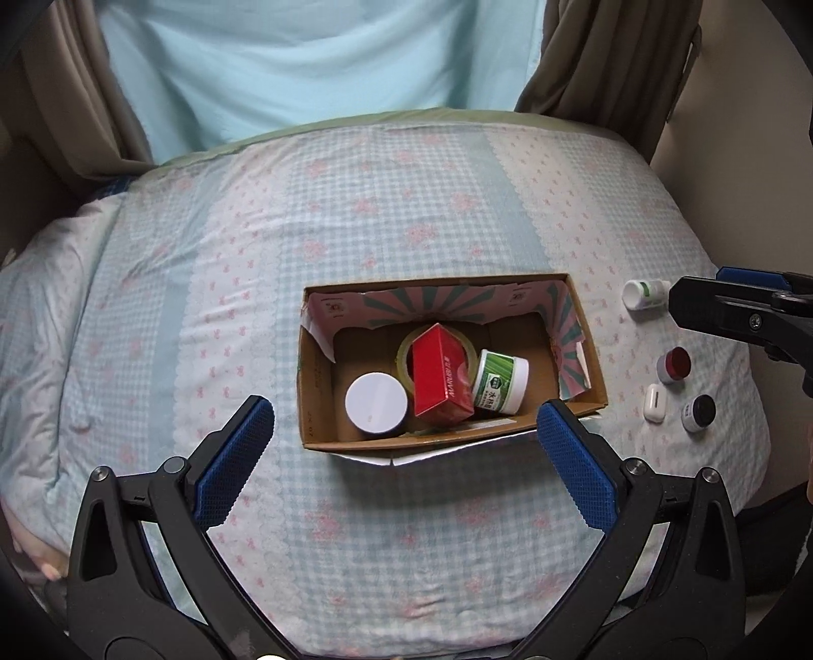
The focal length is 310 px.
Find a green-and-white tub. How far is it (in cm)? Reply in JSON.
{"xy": [500, 380], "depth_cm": 31.9}
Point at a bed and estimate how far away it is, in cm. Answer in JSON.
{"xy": [355, 213], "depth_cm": 50.4}
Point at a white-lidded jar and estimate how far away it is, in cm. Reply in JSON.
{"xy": [376, 401], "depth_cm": 33.1}
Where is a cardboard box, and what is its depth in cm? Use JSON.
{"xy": [312, 396], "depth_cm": 30.4}
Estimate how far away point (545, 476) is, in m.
0.325
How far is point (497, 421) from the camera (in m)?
0.308
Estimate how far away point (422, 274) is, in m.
0.452
